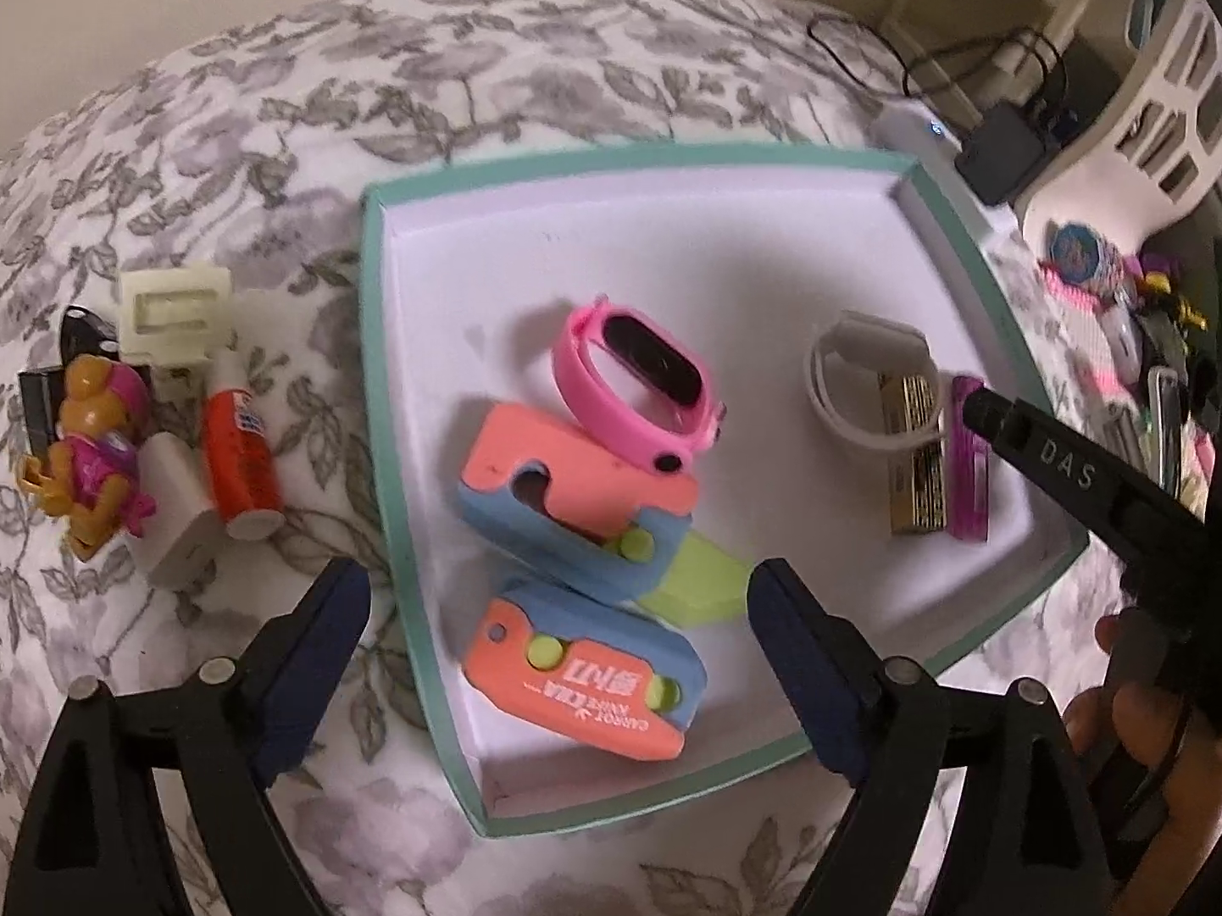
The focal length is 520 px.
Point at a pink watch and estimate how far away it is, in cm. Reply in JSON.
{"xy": [663, 366], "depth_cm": 17.4}
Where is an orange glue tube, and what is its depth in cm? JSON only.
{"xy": [244, 485], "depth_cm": 14.8}
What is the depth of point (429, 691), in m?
0.127
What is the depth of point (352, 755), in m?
0.140
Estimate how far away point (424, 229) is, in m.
0.206
